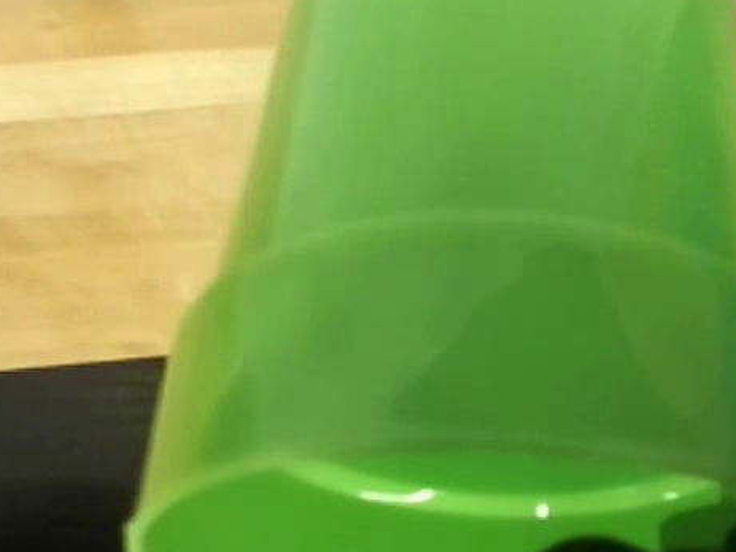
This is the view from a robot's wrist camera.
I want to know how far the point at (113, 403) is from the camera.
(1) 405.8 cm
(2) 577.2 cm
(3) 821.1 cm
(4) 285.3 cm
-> 4
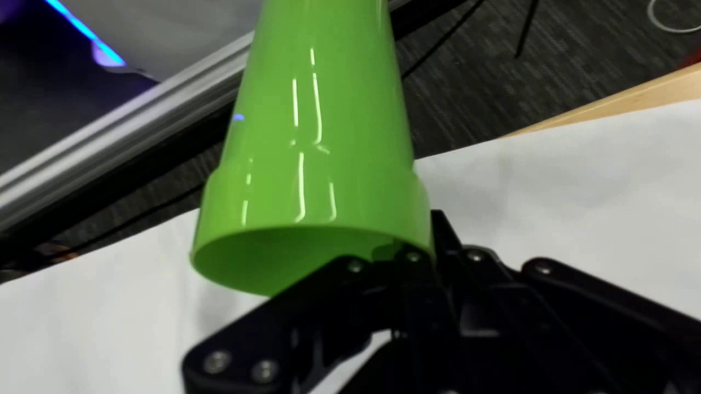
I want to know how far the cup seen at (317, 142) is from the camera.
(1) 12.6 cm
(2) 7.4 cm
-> 1
